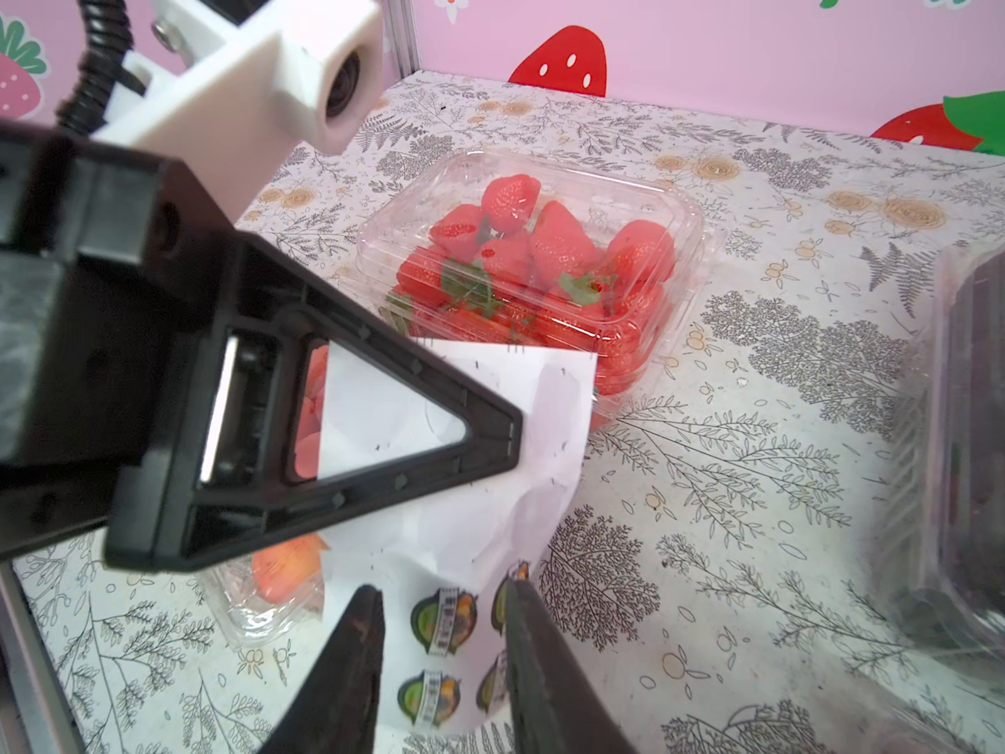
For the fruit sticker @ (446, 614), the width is 1.6 cm.
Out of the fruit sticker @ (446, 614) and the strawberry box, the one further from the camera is the strawberry box.
